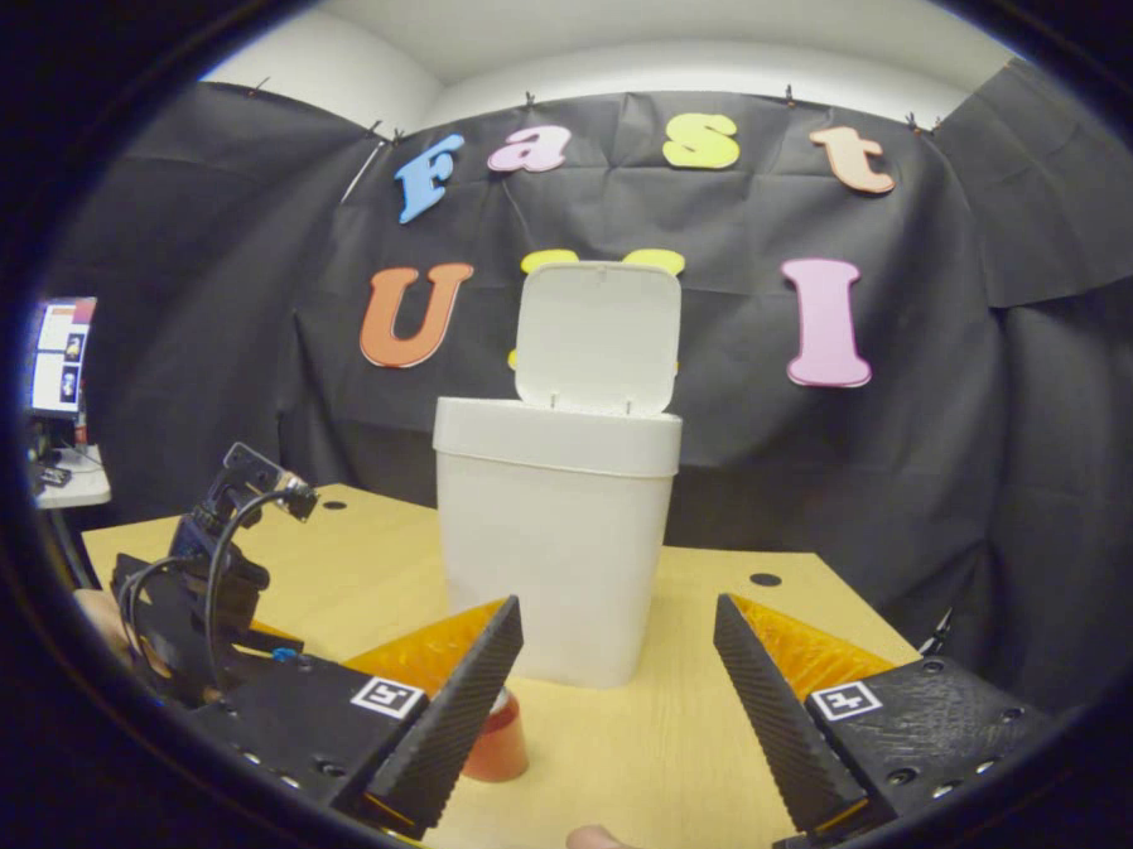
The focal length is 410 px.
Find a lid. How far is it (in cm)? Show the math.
Position in the image: (601, 308)
Opposite edges: (517, 331), (677, 342)
Apparent size = sqrt((677 - 517)**2 + (342 - 331)**2) = 160 px
True size ~ 19.3 cm
Distance = focal length * true size / apparent size = 410 * 19.3 / 160 = 49.5 cm
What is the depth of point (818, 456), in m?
0.697
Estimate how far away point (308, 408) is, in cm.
87.3
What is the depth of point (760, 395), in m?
0.707
